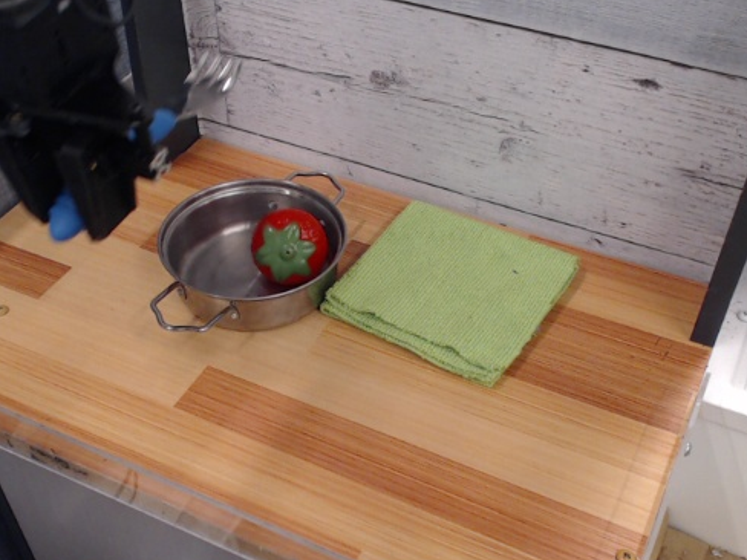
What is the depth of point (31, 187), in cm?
39.4
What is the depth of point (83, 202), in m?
0.378
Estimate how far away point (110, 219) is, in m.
0.396
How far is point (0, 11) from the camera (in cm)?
31.6
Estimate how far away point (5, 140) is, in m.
0.372
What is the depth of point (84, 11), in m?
0.350
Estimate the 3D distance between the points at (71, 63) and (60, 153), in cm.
3.4
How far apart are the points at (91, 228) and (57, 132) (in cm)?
4.2
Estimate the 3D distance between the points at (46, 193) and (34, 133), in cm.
3.4
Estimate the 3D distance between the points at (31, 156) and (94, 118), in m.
0.058
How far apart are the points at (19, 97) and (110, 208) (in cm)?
6.0
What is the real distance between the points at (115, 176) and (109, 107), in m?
0.035
